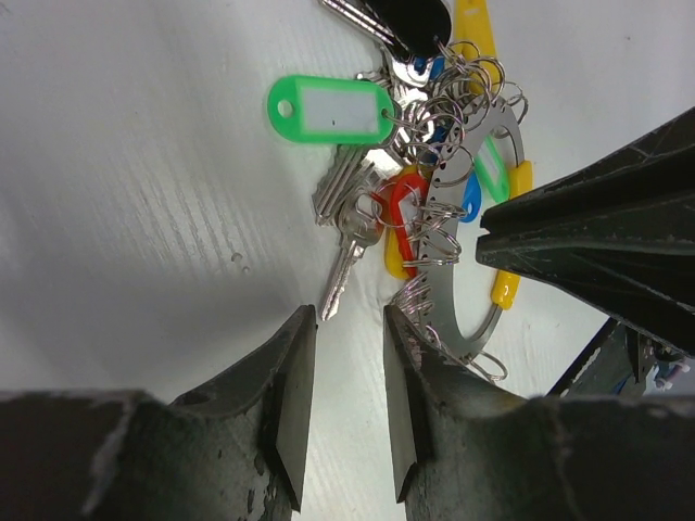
Measured in 3D, the distance from the spot at (492, 161) to the spot at (199, 29) is 145 mm.
From the lens, the spot at (658, 121) is about 355 mm away.
The spot at (215, 330) has a depth from the camera of 135 mm.
From the lens, the spot at (38, 48) is about 98 mm away.
Between the spot at (199, 29) and the spot at (492, 161), the object deeper in the scene is the spot at (492, 161).
The depth of the spot at (219, 126) is 127 mm.
The estimated depth of the spot at (63, 193) from the camera is 105 mm.
The distance separating the spot at (63, 193) and the spot at (219, 126) is roughly 46 mm.
